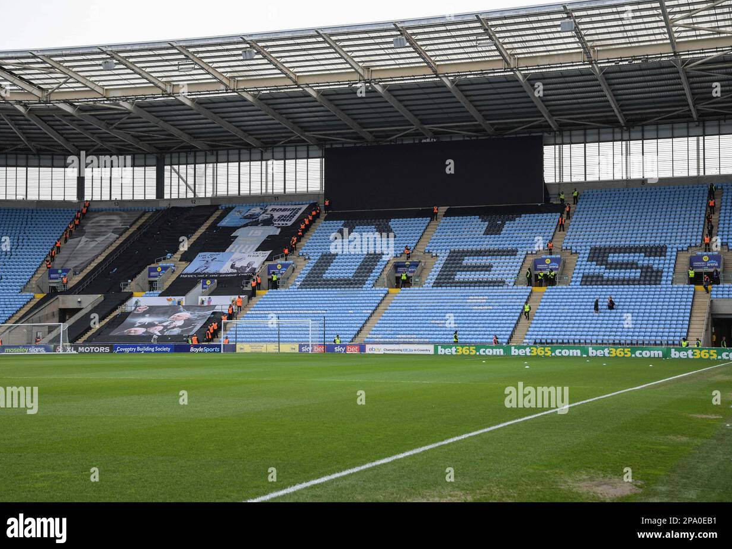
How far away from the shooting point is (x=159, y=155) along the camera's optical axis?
70869 millimetres

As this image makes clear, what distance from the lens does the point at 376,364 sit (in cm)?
3339

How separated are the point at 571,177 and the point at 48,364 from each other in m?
42.6

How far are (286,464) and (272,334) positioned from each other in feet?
145

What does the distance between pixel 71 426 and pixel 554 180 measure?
54920mm

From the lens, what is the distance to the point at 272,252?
63.0m

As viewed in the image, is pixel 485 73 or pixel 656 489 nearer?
pixel 656 489

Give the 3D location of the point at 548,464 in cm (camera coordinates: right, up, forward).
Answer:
(201, -210, 880)

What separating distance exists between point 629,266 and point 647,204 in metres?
7.73

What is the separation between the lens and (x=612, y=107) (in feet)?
180

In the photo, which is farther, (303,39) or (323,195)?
(323,195)

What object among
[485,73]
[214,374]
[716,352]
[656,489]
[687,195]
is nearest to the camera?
[656,489]

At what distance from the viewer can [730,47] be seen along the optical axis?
4184 cm

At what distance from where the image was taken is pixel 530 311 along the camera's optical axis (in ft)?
165

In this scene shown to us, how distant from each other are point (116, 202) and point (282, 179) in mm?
15903

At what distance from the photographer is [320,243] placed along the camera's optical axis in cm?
6338

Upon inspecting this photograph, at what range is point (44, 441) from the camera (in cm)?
1051

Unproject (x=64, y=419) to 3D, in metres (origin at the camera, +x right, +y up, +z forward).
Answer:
(-4.95, -2.38, 13.04)

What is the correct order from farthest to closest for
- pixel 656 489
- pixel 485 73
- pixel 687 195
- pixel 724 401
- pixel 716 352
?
pixel 687 195
pixel 485 73
pixel 716 352
pixel 724 401
pixel 656 489

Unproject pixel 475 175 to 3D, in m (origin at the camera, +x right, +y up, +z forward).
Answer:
(8.52, 7.72, 61.96)

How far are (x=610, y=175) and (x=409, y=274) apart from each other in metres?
17.7

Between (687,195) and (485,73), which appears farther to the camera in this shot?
(687,195)

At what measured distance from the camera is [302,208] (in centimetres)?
6764
